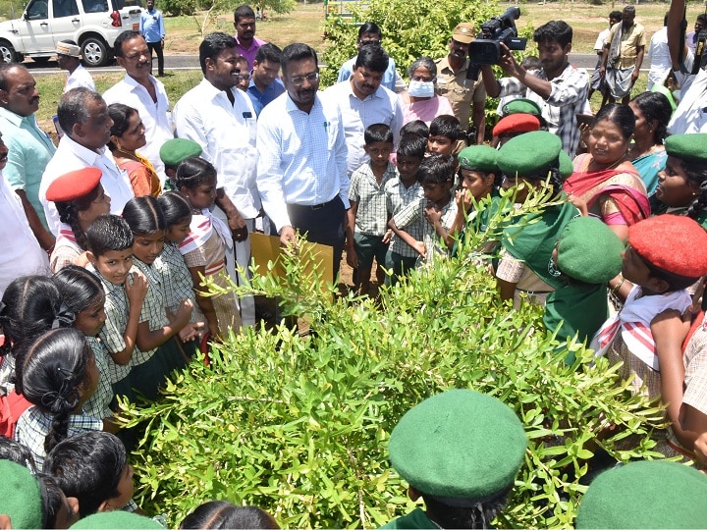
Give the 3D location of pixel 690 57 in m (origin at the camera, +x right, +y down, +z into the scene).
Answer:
(2.70, -1.66, 4.85)

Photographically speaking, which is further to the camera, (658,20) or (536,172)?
(658,20)

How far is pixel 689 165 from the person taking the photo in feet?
8.93

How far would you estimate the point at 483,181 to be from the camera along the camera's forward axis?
3.20 metres

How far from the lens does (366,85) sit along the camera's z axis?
4184 millimetres

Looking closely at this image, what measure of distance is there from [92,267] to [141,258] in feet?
0.78

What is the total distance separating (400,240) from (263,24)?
2012 cm

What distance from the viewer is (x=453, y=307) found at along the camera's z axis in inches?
79.0

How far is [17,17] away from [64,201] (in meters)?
22.1

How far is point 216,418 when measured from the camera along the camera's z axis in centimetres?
171

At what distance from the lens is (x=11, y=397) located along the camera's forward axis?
220 cm

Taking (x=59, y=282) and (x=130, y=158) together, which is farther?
(x=130, y=158)

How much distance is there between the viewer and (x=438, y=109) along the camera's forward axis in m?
4.80

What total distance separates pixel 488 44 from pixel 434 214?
1287mm

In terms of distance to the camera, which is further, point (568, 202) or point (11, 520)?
point (568, 202)

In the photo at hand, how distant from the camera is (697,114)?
157 inches

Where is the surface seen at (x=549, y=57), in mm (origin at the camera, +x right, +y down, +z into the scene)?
(1448, -1536, 4477)

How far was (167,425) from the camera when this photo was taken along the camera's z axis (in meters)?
1.77

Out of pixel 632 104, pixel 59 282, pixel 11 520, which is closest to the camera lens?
pixel 11 520

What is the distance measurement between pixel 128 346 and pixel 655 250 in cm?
203

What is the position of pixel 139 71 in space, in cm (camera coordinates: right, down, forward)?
(-157, -142, 445)

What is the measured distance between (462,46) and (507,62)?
1325 millimetres

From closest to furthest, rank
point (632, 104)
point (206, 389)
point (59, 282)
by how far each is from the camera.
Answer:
point (206, 389) < point (59, 282) < point (632, 104)
